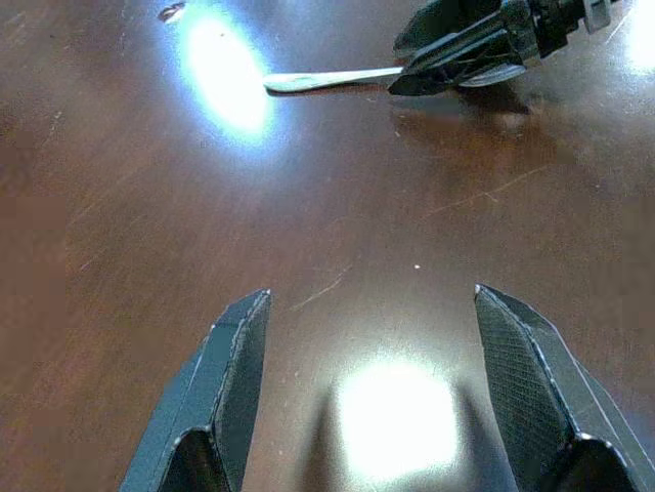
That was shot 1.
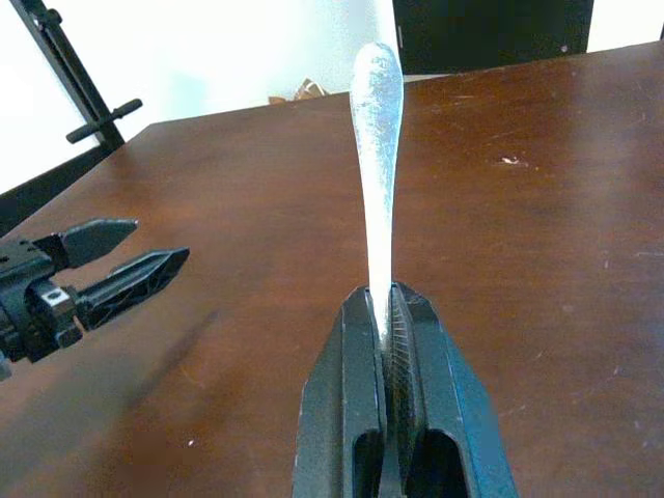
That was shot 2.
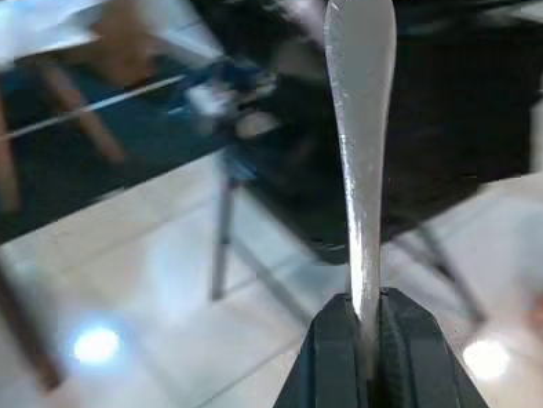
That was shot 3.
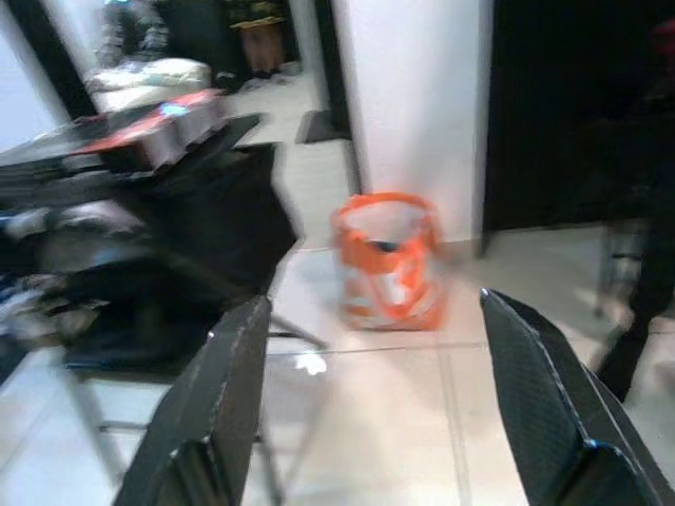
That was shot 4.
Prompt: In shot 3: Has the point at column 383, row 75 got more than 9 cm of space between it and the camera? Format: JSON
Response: {"value": true}

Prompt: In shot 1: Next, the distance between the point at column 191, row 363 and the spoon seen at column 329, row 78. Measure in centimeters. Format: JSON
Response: {"value_cm": 23.9}

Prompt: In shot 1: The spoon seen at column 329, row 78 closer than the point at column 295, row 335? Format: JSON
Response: {"value": false}

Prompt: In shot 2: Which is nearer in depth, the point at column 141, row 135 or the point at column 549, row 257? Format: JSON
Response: {"value": "point at column 549, row 257"}

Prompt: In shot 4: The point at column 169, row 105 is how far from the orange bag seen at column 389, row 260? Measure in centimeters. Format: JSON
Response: {"value_cm": 60.4}

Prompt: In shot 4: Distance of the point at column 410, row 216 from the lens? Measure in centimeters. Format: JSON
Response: {"value_cm": 119.9}

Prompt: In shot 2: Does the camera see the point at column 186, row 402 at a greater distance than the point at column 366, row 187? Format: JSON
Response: {"value": true}

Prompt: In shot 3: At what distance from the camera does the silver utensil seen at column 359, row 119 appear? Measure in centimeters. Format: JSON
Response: {"value_cm": 10.9}

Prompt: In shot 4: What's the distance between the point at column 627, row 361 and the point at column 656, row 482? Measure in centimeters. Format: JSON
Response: {"value_cm": 100.8}

